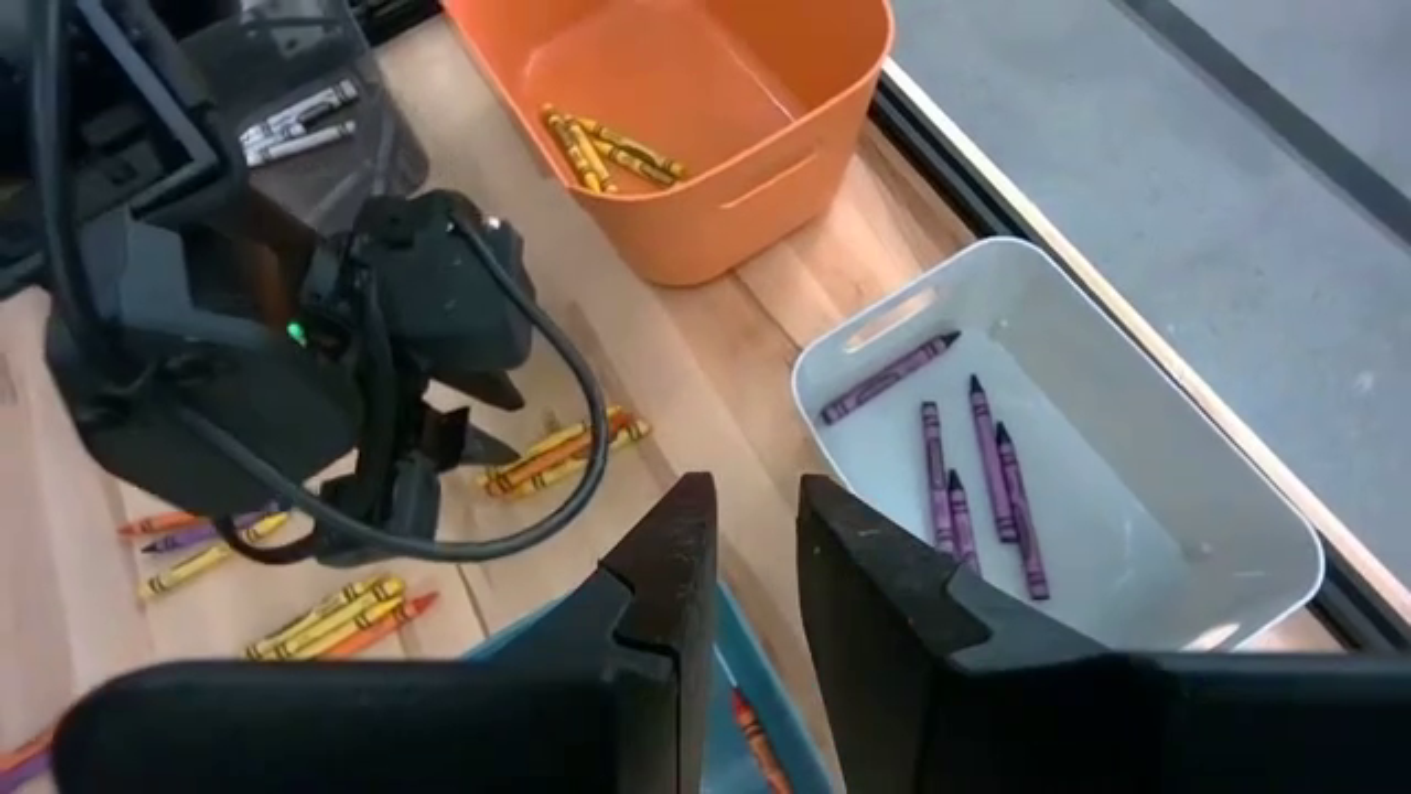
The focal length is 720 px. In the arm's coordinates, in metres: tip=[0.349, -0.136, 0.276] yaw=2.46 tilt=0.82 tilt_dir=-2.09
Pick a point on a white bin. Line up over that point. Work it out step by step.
White bin: at (1059, 442)
Going straight down, the gripper lands at: (816, 666)
Error right in the picture ≈ 0.134 m
Error up in the picture ≈ 0.108 m
Picture right, in the arm's axes = (cos(yaw), sin(yaw)) = (cos(2.46), sin(2.46)) = (-0.777, 0.630)
Picture up, in the arm's axes = (-sin(yaw), cos(yaw)) = (-0.630, -0.777)
Move = error right × picture right + error up × picture up = 0.134 × (-0.777, 0.630) + 0.108 × (-0.630, -0.777) = (-0.172, 0.001) m
Goal = tip + move = (0.349, -0.136) + (-0.172, 0.001) = (0.177, -0.135) m
Distance to move = √((-0.172)² + 0.001²) = 0.172 m
Lined up before moving (within 0.02 m)? 0.172 ≥ 0.02, so no
